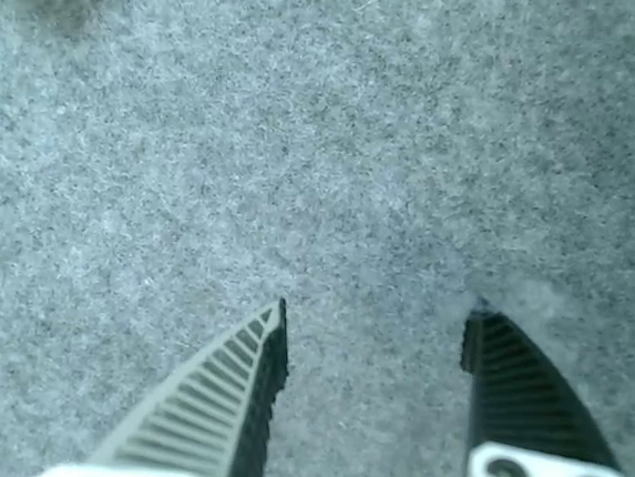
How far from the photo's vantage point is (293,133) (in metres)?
0.165

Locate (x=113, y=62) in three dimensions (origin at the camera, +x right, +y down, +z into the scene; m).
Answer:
(-0.068, -0.058, 0.168)

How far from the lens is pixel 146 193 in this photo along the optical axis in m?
0.172

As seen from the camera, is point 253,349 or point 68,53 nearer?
point 253,349

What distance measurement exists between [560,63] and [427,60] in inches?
1.61

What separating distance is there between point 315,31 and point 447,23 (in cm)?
4.2

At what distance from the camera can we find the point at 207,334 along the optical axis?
6.92 inches

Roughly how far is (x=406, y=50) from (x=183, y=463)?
133 millimetres

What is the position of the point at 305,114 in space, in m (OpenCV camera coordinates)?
(-0.004, -0.041, 0.164)

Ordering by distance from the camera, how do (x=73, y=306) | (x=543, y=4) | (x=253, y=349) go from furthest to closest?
(x=73, y=306) → (x=543, y=4) → (x=253, y=349)

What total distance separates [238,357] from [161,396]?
0.017m

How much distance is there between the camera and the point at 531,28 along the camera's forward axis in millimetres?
154

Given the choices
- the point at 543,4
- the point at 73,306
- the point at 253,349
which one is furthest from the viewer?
the point at 73,306

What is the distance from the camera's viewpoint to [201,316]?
175 mm

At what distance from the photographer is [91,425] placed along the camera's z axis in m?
0.184

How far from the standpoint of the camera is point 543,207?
6.31 inches

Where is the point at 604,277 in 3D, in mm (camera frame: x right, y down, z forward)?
(93, 13, 161)

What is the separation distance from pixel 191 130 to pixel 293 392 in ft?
0.315

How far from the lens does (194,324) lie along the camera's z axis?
6.92 inches

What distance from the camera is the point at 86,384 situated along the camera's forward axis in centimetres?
18.2

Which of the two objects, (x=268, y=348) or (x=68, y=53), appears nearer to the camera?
(x=268, y=348)

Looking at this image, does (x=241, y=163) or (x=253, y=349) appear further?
(x=241, y=163)

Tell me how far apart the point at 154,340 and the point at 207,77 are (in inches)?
3.63
